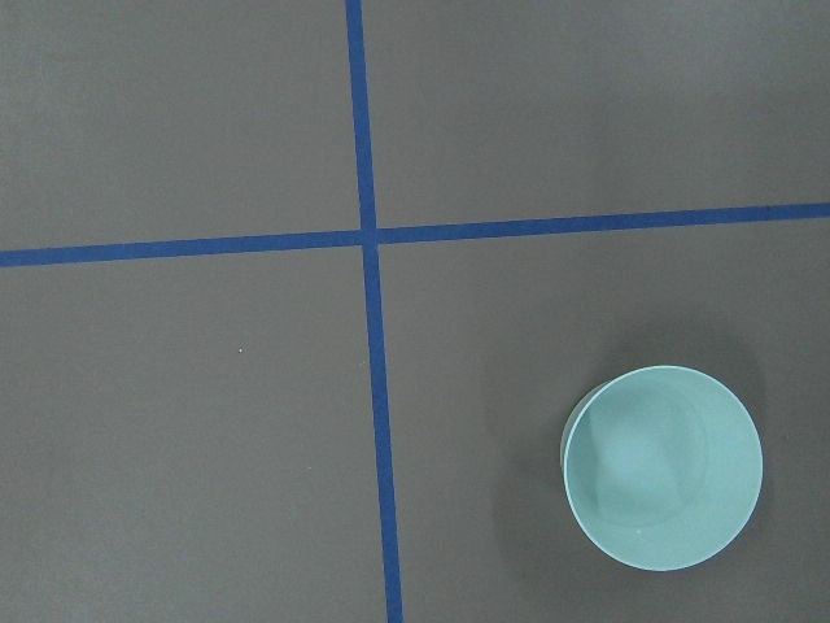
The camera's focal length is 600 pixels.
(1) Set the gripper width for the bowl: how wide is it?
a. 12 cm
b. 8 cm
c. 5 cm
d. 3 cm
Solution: a
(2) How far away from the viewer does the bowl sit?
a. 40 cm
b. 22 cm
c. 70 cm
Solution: a
